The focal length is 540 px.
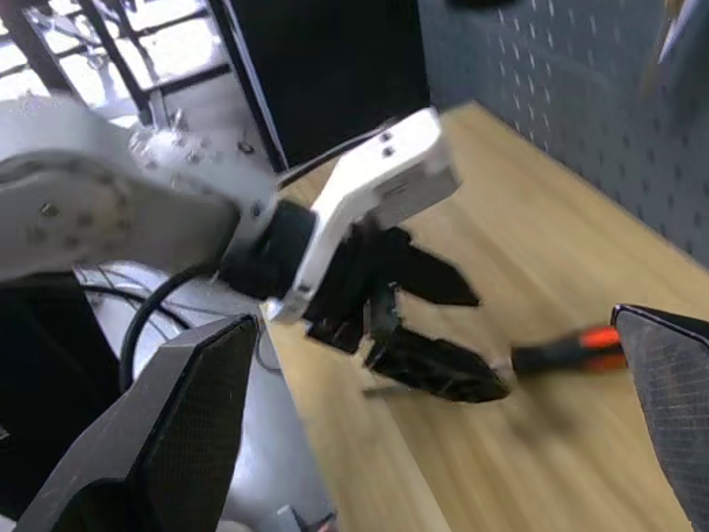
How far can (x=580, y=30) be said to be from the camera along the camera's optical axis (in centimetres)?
37.8

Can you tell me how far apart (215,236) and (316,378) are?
15.2 centimetres

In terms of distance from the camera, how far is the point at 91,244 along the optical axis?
0.220m

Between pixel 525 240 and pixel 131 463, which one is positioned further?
pixel 525 240

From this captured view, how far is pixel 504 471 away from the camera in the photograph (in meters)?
0.292

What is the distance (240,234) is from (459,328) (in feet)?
0.597

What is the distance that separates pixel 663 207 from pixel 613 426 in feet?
0.554

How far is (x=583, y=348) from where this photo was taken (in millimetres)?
305

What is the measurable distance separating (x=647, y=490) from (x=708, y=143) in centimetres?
20.5

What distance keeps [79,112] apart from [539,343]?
288mm

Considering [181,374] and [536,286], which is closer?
[181,374]

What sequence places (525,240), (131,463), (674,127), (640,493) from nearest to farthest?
(131,463)
(640,493)
(674,127)
(525,240)

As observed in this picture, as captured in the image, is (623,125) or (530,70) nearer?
(623,125)

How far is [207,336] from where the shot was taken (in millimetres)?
89

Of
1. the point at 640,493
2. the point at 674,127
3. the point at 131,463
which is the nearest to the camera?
the point at 131,463

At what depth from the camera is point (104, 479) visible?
0.060m

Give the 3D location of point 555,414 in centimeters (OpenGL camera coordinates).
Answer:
(12.0, -8.8, -30.8)

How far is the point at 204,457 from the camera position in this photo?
7.8cm

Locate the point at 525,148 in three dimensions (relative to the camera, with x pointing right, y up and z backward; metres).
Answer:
(0.165, 0.112, -0.505)

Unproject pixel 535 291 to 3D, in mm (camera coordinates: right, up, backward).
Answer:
(131, -19, -378)

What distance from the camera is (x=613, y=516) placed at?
262 millimetres

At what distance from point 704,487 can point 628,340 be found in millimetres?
32

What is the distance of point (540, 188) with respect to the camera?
46.0 centimetres
